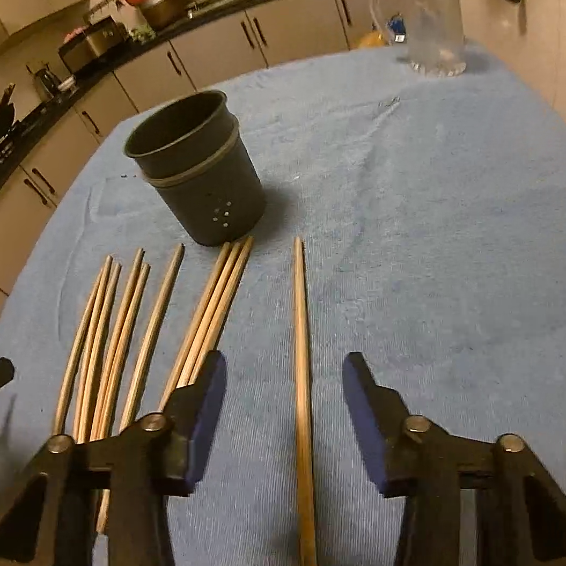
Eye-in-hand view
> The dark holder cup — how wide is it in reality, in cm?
6.9 centimetres.
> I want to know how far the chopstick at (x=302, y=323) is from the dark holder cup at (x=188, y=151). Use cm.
12.6 centimetres.
